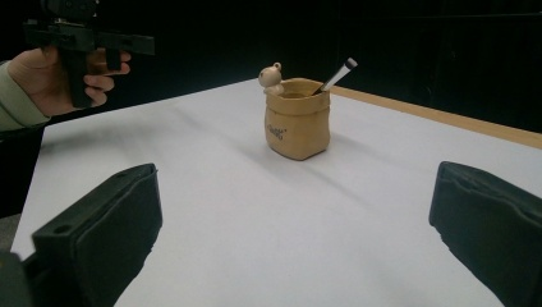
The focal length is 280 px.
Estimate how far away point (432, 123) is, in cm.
39.6
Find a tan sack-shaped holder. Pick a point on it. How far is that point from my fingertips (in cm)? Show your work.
Where the fingertips would meet: at (292, 169), depth ≈ 11.2 cm
Tan sack-shaped holder: at (297, 122), depth ≈ 30.8 cm
Forward = object depth - fingertip depth = 30.8 - 11.2 = 19.6 cm
Right of the fingertips ≈ 2.1 cm
Down from the fingertips ≈ -4.1 cm
Distance = sqrt(forward^2 + right^2 + down^2) = sqrt(19.6^2 + 2.1^2 + (-4.1)^2) = 20.1 cm
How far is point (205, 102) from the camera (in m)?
0.560
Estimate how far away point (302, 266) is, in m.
0.199
